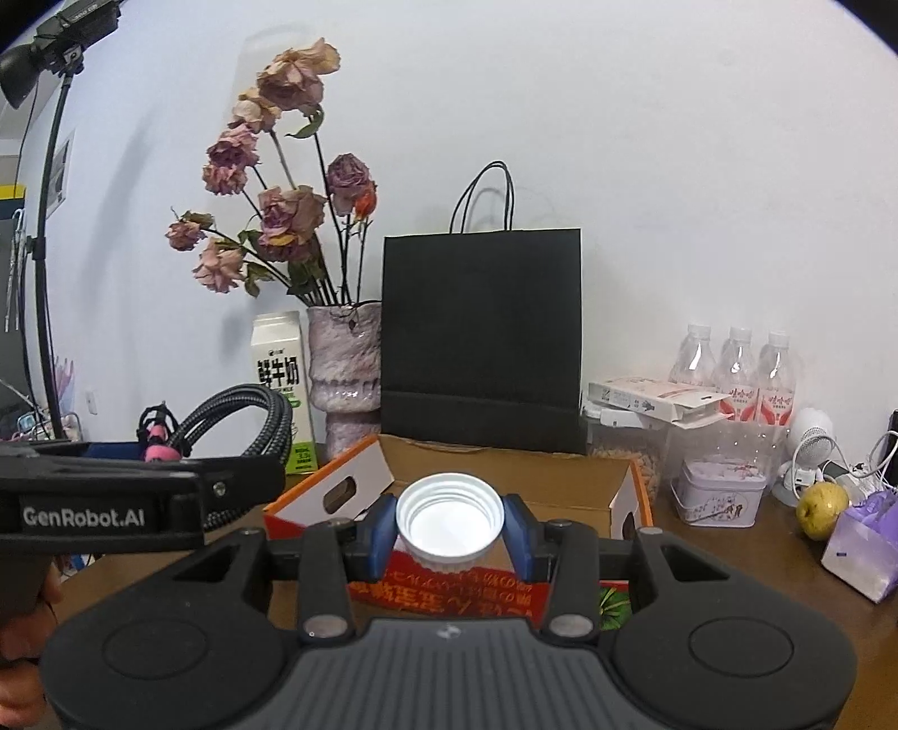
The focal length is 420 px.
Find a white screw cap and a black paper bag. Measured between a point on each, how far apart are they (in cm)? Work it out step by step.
White screw cap: pixel (449, 514), depth ≈ 13.2 cm
Black paper bag: pixel (479, 343), depth ≈ 48.4 cm
Difference in the image plane ≈ 11.2 cm
Depth difference = 48.4 − 13.2 = 35.2 cm
Distance = √(difference in the image plane² + depth difference²) = √(11.2² + 35.2²) = 36.9 cm
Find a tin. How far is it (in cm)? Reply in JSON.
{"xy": [722, 493], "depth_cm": 39.7}
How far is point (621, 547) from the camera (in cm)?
9.0
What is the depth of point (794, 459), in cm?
38.6
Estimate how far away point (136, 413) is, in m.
0.992
